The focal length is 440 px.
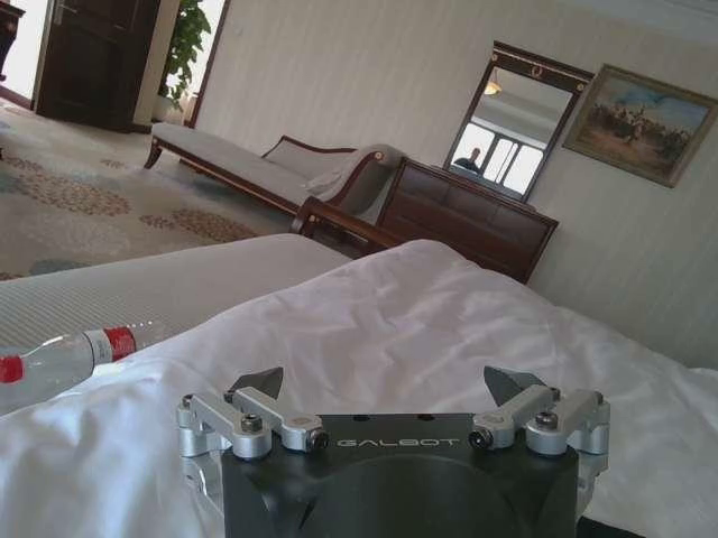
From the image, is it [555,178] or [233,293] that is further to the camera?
[555,178]

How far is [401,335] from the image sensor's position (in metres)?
0.698

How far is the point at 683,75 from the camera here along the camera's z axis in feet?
9.485

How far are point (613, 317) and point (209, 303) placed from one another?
10.422 feet

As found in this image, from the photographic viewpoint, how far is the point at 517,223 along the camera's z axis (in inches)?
114.99

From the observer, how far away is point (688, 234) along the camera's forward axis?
302.2 cm

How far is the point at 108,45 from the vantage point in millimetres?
3767

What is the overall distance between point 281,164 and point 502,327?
10.146ft

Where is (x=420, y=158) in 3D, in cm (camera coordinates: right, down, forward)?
(46.8, -91.8, 348.8)

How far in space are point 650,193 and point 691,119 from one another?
0.519 metres

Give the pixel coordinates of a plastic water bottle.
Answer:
(62, 360)

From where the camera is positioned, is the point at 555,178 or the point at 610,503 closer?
the point at 610,503

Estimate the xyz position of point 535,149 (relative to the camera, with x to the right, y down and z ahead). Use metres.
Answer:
(1.271, -0.912, 3.204)

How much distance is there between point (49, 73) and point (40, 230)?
2429 mm

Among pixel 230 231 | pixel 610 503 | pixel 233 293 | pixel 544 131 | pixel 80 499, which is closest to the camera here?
pixel 80 499

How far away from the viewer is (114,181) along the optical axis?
2818 millimetres

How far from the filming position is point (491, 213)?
9.702 feet

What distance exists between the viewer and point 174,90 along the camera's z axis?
15.569ft
